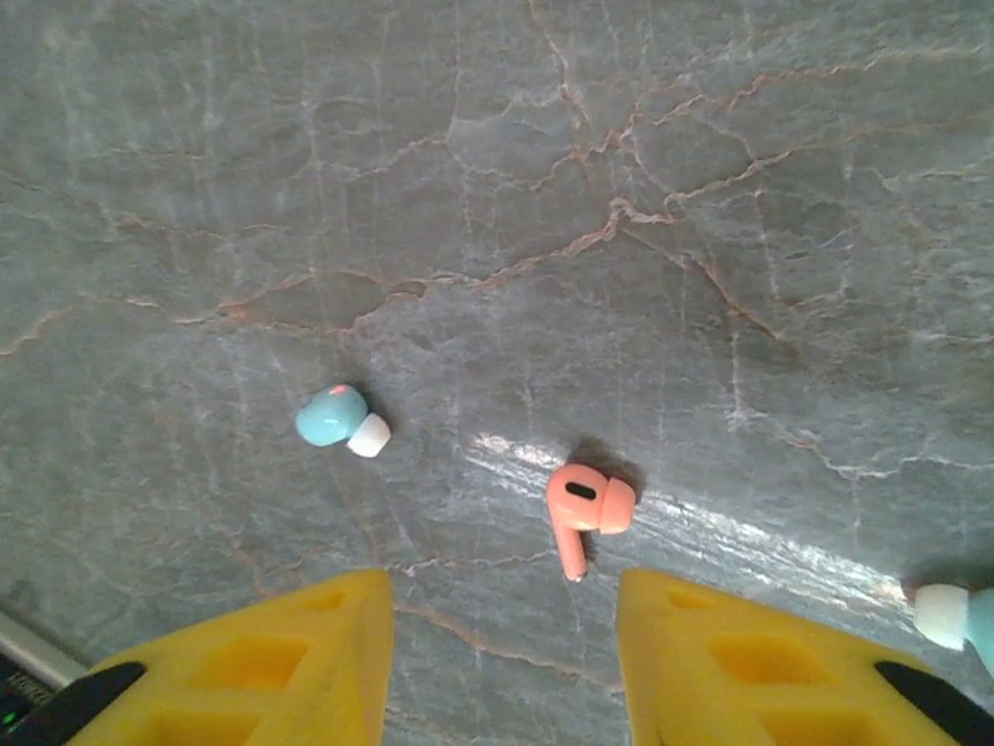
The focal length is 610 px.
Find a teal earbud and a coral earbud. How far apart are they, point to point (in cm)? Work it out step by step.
Teal earbud: pixel (336, 417), depth ≈ 16.7 cm
Coral earbud: pixel (587, 505), depth ≈ 14.3 cm
Offset across the image ≈ 6.9 cm
Depth offset = 16.7 − 14.3 = 2.4 cm
Distance = √(offset across the image² + depth offset²) = √(6.9² + 2.4²) = 7.3 cm
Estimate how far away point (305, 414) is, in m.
0.171
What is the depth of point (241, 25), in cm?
16.5
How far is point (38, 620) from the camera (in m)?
0.288
